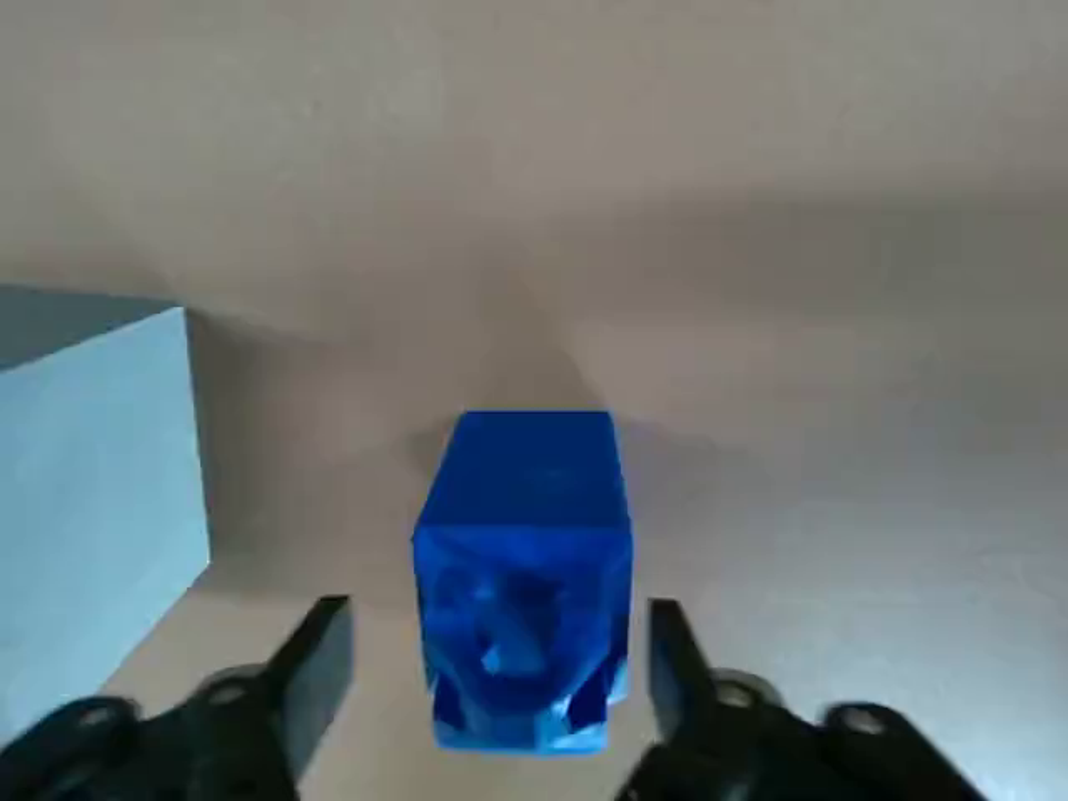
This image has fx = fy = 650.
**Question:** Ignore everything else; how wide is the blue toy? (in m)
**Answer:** 0.041m.

